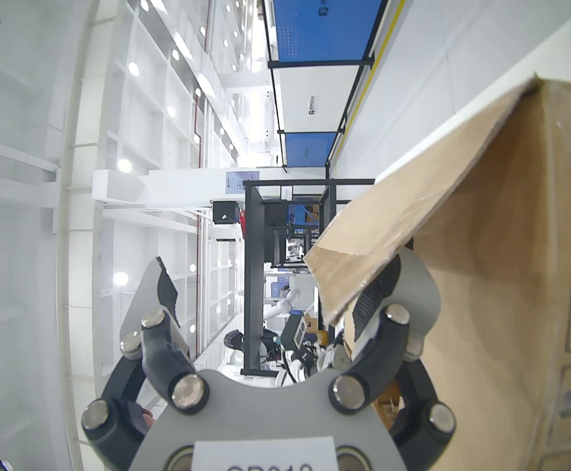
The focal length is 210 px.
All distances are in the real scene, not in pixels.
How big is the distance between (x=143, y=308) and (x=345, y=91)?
125.80 inches

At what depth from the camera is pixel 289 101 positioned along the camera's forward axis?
278.8cm

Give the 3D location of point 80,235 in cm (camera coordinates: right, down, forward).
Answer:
(-267.8, -0.1, 267.2)

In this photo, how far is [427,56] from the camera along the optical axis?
1.306m

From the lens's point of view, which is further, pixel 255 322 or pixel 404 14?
pixel 404 14

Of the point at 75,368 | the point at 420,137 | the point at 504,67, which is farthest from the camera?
the point at 75,368

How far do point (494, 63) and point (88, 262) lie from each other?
4.088 meters

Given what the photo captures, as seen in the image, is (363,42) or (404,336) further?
(363,42)

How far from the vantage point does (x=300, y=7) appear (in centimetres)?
169.7

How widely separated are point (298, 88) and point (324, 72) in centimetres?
37.6

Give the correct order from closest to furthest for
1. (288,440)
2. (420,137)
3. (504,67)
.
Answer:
1. (288,440)
2. (504,67)
3. (420,137)

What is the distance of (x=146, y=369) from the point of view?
0.064 m

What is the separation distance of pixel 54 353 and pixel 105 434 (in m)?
4.066

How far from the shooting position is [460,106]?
107.0 cm

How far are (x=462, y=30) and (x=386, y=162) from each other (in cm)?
106.6

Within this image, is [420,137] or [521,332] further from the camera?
[420,137]

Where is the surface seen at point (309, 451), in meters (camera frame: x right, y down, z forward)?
(0.005, 0.046, 0.045)

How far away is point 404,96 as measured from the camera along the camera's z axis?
5.366 ft

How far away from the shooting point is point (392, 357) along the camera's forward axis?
6.5 cm

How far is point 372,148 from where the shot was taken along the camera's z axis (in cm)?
229.8

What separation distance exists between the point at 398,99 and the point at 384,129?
0.313 m

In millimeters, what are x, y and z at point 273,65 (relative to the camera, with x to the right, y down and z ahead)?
(-125, -1865, 2263)

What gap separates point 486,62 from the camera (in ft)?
2.885
